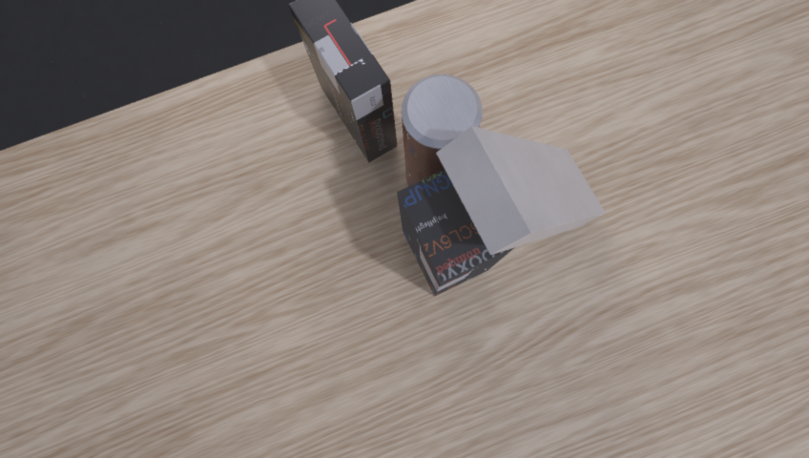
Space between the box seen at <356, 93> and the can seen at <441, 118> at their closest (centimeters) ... 2.0 centimeters
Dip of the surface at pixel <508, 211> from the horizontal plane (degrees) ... 37 deg
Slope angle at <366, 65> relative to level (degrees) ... 0 deg
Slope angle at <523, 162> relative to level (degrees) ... 53 deg
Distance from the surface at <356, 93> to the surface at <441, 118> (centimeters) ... 6.6 centimeters
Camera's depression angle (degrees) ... 77 deg
